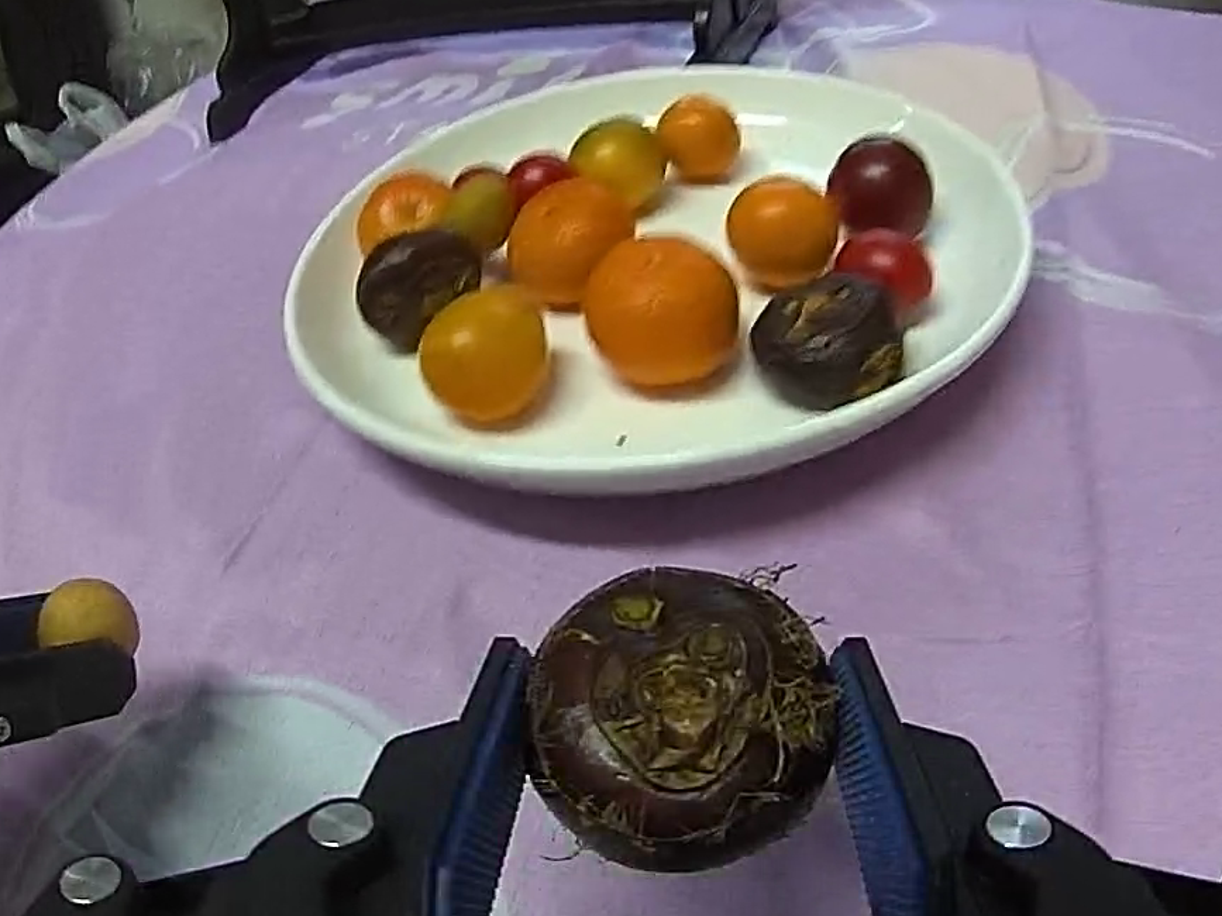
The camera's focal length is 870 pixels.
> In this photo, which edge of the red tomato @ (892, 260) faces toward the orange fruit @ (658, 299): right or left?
Left
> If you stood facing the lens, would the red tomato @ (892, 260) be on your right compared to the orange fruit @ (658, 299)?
No
